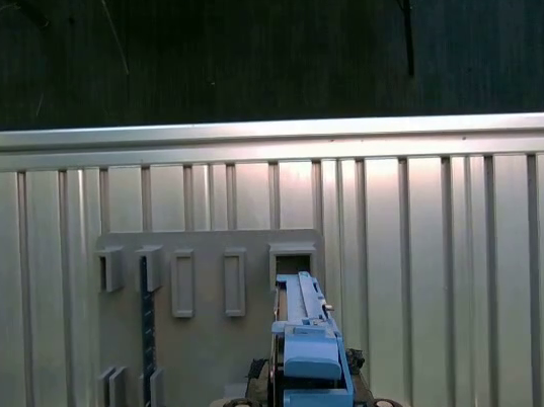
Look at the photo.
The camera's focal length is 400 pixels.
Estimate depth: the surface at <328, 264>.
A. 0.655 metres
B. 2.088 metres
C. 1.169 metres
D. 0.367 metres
D.
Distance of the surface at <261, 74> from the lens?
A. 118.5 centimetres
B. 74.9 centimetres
A.
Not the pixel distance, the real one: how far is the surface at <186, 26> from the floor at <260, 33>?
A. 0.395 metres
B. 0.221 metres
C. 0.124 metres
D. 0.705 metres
B.
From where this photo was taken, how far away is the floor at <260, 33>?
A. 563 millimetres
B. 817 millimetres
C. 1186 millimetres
C.
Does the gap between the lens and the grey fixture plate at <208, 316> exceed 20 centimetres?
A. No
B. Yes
B.
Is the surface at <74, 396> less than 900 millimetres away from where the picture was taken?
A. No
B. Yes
B.
